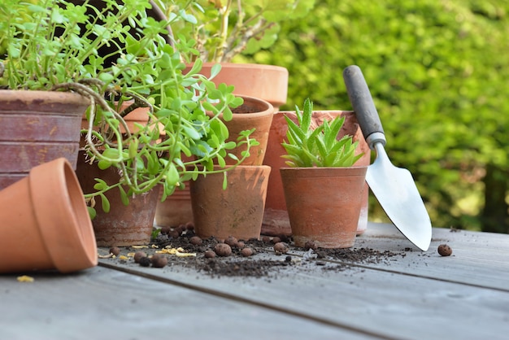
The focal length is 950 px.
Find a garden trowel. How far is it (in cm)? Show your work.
Pixel: (384, 171)
Edges: (346, 68), (424, 250)
Span in the image = sqrt((424 - 346)^2 + (250 - 68)^2) = 198 px
True span: about 28.0 cm
Distance = focal length * true span / span in the image = 950 * 28.0 / 198 = 134.3 cm
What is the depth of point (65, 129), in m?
1.119
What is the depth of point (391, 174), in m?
1.357
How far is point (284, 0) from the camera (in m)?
1.577
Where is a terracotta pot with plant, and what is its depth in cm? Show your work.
Pixel: (322, 182)
Edges: (307, 99), (330, 247)
Span in the image = sqrt((330 - 307)^2 + (247 - 99)^2) = 150 px
True span: about 20.0 cm
Distance = focal length * true span / span in the image = 950 * 20.0 / 150 = 126.7 cm
